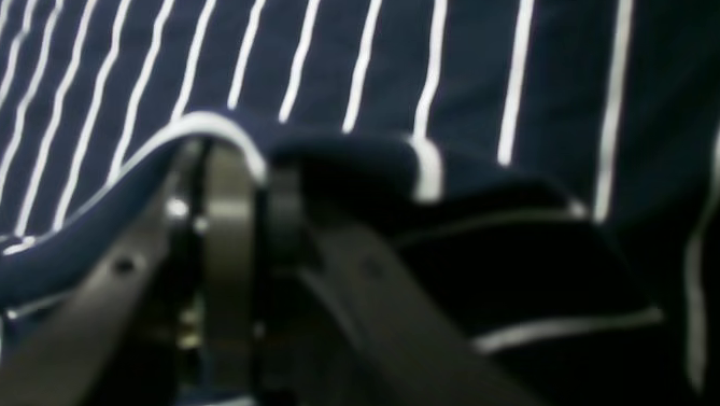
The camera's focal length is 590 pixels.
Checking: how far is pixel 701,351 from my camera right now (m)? 0.164 m
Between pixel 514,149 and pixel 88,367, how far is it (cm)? 15.7 cm
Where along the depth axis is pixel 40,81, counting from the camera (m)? 0.285 m
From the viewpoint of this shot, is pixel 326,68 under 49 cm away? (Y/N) Y
